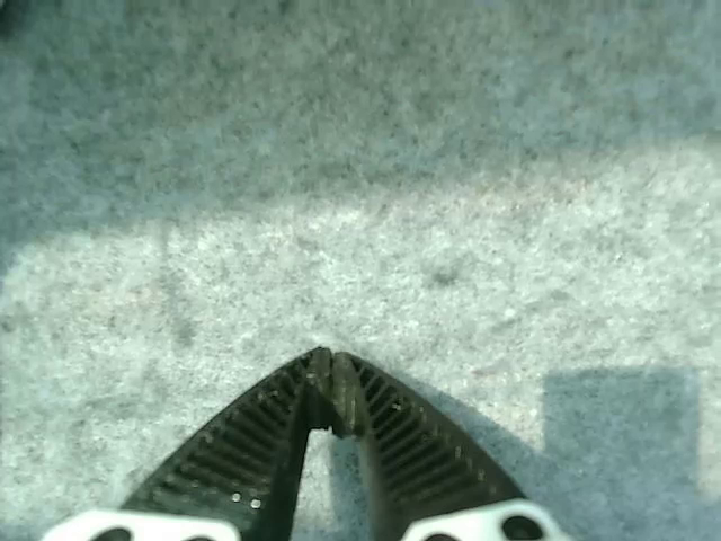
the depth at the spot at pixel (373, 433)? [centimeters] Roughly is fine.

Around 10 cm

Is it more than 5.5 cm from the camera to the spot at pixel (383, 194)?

Yes

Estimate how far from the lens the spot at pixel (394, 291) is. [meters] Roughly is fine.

Around 0.13 m

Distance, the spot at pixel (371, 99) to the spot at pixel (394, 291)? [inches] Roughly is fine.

Around 2 in

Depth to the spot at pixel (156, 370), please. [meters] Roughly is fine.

Around 0.14 m

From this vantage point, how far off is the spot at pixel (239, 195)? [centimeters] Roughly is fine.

Around 13 cm

